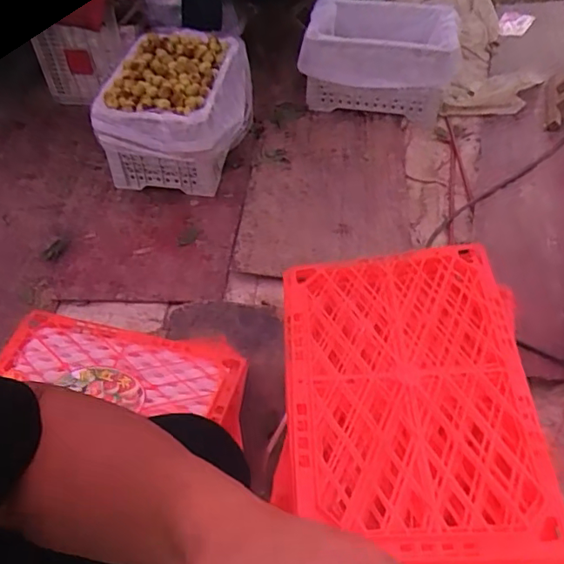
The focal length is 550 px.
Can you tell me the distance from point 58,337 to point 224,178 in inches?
29.70

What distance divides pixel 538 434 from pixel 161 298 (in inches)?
33.93

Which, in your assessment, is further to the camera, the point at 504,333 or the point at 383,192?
the point at 383,192

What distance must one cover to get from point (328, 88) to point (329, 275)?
1.125m

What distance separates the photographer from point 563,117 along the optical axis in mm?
1488

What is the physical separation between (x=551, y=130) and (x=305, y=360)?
1.149 meters

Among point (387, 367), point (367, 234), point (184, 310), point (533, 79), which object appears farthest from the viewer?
point (533, 79)

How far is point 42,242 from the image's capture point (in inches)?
54.58

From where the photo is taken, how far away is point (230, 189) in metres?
1.551

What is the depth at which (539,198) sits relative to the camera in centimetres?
131.5

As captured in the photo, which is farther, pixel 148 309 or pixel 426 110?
pixel 426 110

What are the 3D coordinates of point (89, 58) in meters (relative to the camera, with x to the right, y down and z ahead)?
(-0.620, -0.718, 1.759)

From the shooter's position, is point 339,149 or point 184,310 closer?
point 184,310

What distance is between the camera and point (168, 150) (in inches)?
56.30

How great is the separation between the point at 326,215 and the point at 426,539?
0.963 meters

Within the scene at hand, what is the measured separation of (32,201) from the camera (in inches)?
60.55

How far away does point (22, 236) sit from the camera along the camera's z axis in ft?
4.562

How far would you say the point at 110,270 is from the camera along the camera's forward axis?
133.2 cm

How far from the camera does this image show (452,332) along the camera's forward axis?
2.397 ft

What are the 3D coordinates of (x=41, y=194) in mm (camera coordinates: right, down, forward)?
(-682, -248, 1549)

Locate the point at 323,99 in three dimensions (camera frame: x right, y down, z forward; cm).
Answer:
(13.5, -59.7, 179.0)

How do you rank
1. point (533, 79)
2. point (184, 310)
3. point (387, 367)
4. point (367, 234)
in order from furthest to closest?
point (533, 79) → point (367, 234) → point (184, 310) → point (387, 367)

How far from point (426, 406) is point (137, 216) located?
3.441 feet
